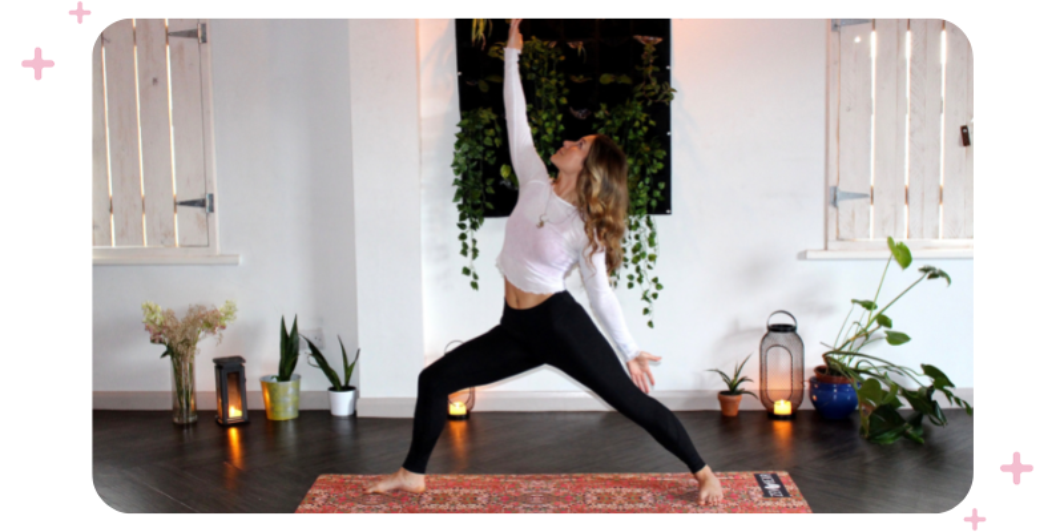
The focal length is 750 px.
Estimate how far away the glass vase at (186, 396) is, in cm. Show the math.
Endpoints: (174, 358), (178, 425)
Real span ≈ 32.9 cm
Span in pixels = √((178 − 174)² + (425 − 358)²) = 67 px
Depth = focal length × real span ÷ span in pixels = 750 × 32.9 ÷ 67 = 368.3 cm
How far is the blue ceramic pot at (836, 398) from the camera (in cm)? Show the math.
Endpoints: (810, 398), (858, 398)
Real span ≈ 23.1 cm
Span in pixels = 858 − 810 = 48 px
Depth = focal length × real span ÷ span in pixels = 750 × 23.1 ÷ 48 = 360.9 cm
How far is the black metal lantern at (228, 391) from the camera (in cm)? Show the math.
Endpoints: (229, 356), (232, 425)
Real span ≈ 34.3 cm
Span in pixels = √((232 − 229)² + (425 − 356)²) = 69 px
Depth = focal length × real span ÷ span in pixels = 750 × 34.3 ÷ 69 = 372.8 cm
